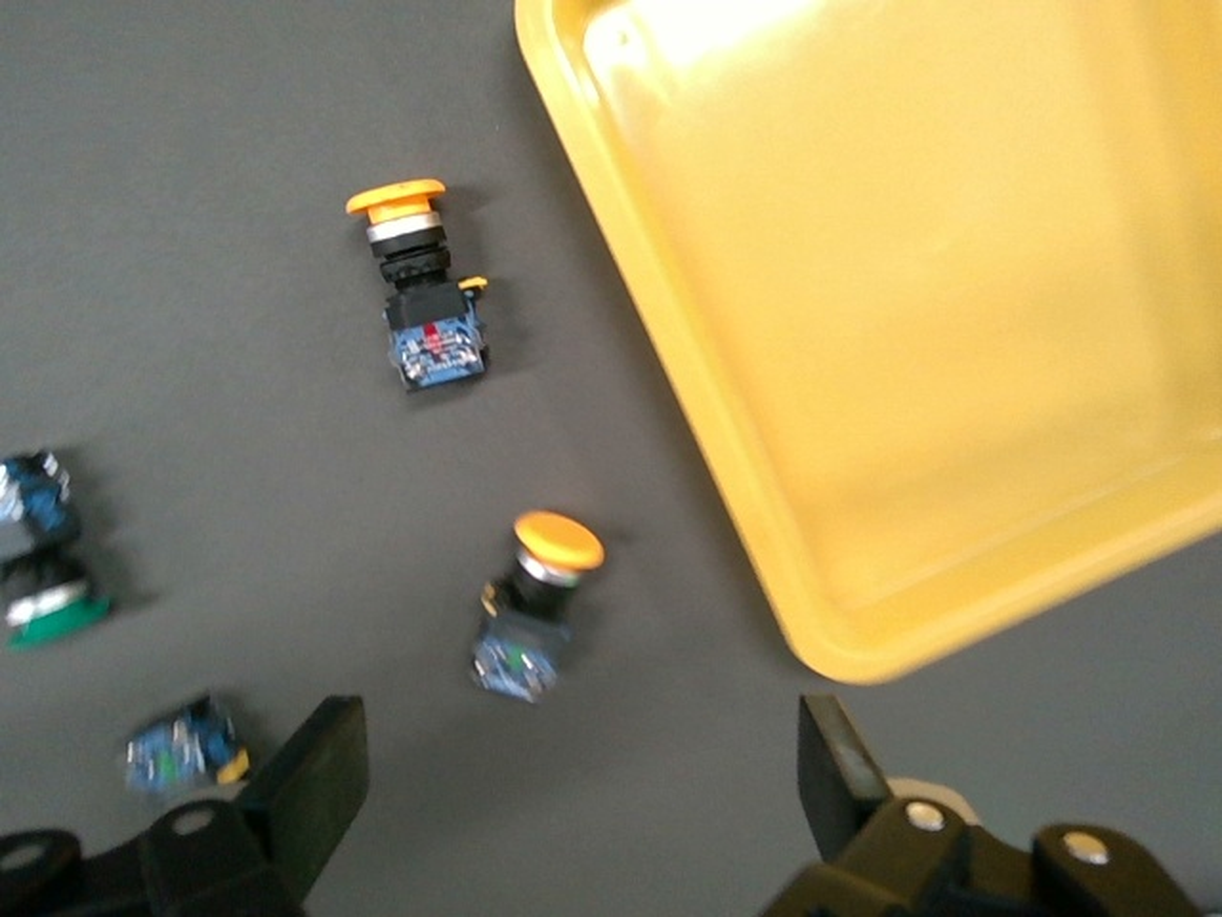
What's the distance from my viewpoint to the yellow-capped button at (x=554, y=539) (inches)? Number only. 12.6
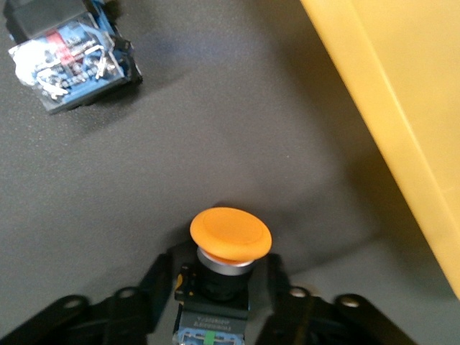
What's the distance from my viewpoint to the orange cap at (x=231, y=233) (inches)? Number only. 5.0
